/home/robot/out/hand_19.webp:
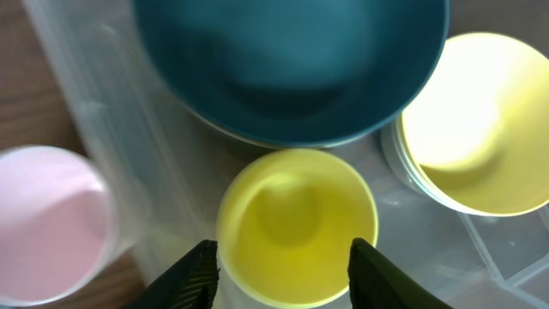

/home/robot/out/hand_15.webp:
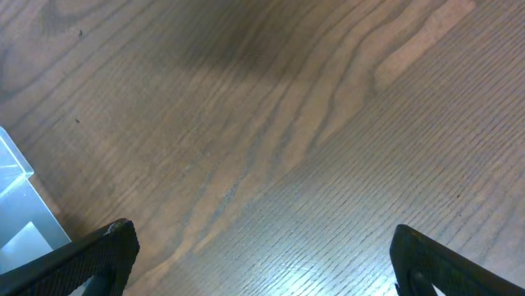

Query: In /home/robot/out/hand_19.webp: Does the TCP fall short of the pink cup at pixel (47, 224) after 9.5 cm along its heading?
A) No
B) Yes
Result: A) No
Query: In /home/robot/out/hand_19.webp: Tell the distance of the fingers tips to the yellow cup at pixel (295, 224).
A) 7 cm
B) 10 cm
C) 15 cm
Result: B) 10 cm
